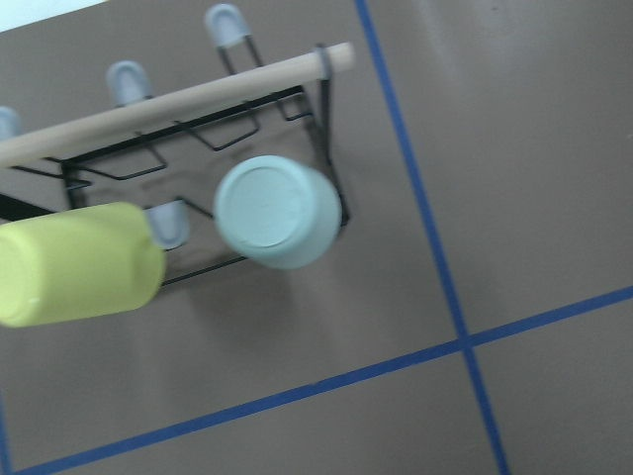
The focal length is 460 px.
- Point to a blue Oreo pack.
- I can't tell, because I don't see any blue Oreo pack.
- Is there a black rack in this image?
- yes
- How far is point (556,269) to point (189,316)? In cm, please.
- 32.5cm
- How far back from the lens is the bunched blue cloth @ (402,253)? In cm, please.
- I don't see a bunched blue cloth.
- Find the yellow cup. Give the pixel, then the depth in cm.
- (80,263), 25.9cm
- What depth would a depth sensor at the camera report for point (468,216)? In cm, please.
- 41.0cm
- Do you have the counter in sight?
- yes
